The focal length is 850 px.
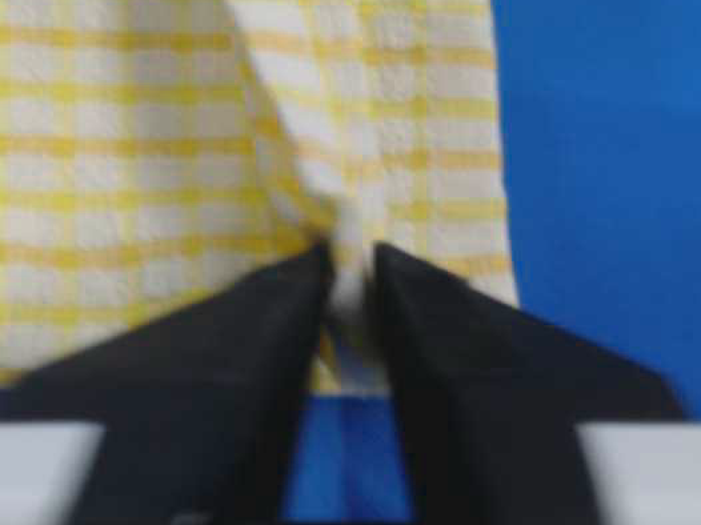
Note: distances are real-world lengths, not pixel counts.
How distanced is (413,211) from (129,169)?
6.2 cm

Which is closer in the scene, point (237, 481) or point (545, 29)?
point (237, 481)

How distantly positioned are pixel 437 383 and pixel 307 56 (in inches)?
3.62

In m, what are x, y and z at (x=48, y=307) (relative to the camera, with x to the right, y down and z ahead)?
(-0.061, 0.009, 0.171)

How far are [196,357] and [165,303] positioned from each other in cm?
7.9

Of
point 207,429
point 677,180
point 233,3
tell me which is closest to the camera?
point 207,429

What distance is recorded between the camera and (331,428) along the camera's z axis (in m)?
0.196

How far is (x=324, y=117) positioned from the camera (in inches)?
6.60

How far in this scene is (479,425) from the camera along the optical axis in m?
0.090

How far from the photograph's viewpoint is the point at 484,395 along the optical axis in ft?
0.301

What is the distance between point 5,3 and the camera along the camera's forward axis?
0.589 ft

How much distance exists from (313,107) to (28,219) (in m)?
0.063

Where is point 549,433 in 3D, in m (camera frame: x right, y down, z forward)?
(0.021, 0.018, 0.090)

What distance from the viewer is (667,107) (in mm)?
232

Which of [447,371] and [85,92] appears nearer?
[447,371]

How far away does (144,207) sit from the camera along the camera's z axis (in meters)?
0.177

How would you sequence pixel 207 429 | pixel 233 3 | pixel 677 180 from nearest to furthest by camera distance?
1. pixel 207 429
2. pixel 233 3
3. pixel 677 180

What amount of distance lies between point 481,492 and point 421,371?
26 mm

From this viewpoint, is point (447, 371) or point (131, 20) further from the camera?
point (131, 20)

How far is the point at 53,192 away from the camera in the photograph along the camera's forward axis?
0.175m

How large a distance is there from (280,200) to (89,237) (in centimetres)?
4.1

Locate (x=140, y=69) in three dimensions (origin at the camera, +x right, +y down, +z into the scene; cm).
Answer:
(-4.5, -4.2, 18.2)

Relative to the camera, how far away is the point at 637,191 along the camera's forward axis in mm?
224
